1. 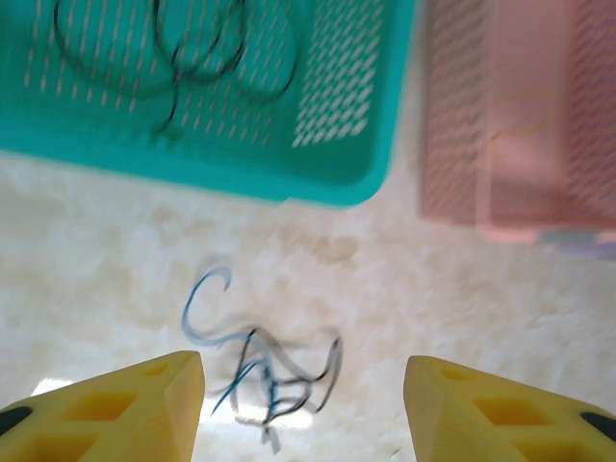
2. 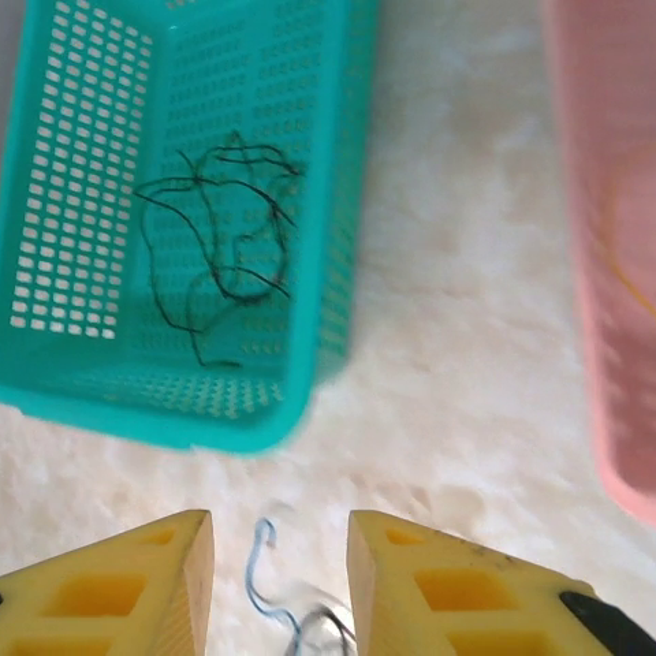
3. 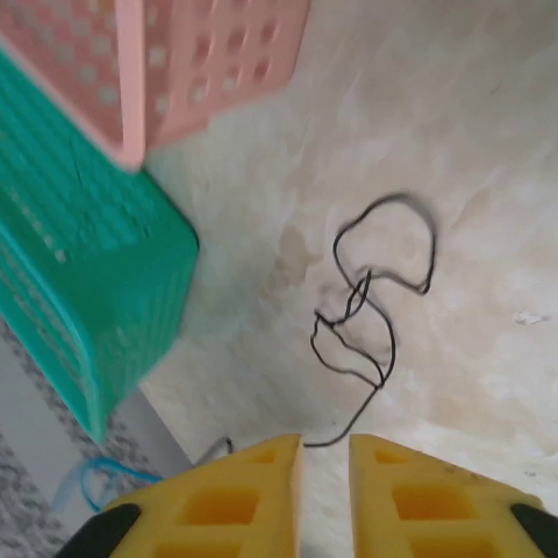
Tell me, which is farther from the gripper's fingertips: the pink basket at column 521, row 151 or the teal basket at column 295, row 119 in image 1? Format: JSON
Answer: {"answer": "pink basket"}
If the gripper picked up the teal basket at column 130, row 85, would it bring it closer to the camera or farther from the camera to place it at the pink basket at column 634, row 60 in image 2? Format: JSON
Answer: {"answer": "closer"}
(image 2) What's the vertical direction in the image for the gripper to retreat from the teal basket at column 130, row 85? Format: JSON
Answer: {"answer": "down"}
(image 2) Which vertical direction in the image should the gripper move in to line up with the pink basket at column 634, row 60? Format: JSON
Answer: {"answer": "up"}
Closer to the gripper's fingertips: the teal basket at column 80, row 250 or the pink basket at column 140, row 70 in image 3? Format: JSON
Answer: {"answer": "pink basket"}
